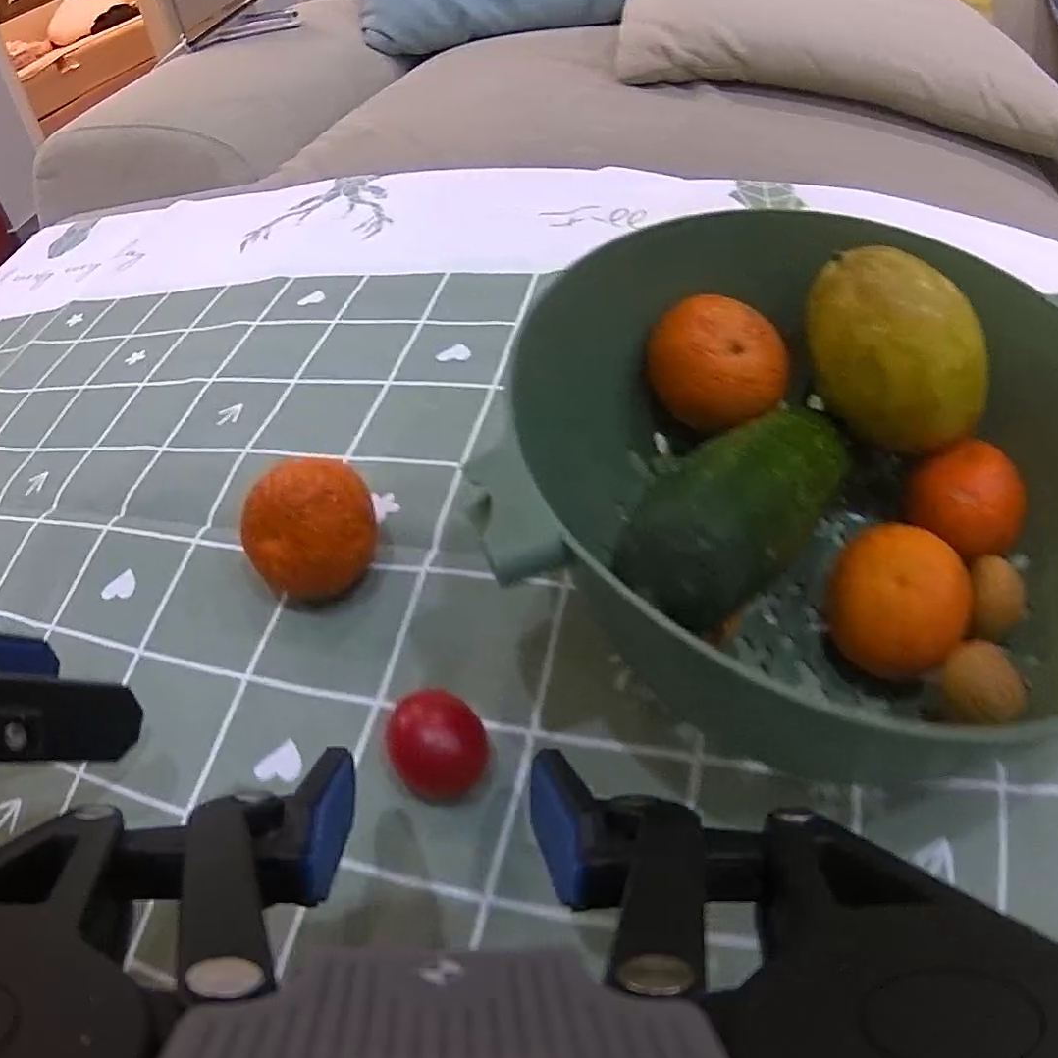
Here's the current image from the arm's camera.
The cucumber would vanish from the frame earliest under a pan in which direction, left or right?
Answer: Left
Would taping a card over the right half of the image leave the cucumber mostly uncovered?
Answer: No
